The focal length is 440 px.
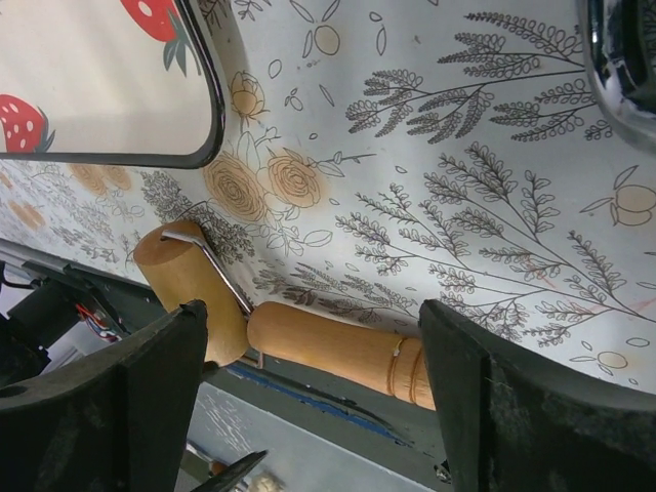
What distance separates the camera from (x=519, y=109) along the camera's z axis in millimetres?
121

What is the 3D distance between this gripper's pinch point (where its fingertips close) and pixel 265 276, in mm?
111

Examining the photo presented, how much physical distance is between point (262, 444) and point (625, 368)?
0.446 metres

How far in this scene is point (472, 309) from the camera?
18.3cm

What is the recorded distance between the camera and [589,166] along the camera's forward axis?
0.399 ft

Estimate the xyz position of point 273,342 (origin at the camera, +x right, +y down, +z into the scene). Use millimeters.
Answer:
(-30, 52, 238)

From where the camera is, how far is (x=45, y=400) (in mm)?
63

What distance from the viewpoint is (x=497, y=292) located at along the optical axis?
6.66 inches

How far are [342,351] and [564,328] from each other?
98 millimetres

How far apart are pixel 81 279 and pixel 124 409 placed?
0.453 m

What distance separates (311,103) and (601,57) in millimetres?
90

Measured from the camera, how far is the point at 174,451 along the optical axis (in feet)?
0.369

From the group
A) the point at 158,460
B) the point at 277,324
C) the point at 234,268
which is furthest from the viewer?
the point at 234,268

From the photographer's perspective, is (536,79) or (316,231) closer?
(536,79)

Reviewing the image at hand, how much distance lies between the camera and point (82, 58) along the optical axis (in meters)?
0.211

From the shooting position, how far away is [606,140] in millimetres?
115

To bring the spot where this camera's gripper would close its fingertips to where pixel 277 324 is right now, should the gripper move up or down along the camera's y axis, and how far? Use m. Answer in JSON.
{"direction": "down", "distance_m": 0.022}

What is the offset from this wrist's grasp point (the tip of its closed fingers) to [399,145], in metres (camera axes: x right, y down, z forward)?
(0.029, -0.054, 0.000)

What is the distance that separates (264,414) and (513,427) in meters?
0.388

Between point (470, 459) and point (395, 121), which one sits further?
point (395, 121)

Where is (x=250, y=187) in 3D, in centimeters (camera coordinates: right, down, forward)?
(-3.7, -2.8, 20.9)

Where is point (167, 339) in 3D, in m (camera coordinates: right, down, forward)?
(-0.040, 0.023, 0.108)

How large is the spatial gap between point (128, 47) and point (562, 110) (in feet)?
0.565

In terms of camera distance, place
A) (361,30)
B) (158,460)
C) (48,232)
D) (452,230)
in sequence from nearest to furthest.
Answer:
(158,460), (361,30), (452,230), (48,232)

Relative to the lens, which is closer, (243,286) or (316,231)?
(316,231)

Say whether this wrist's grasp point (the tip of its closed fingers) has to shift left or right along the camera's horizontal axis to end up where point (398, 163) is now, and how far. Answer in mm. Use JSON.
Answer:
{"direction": "right", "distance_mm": 29}

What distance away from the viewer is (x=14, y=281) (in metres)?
0.632
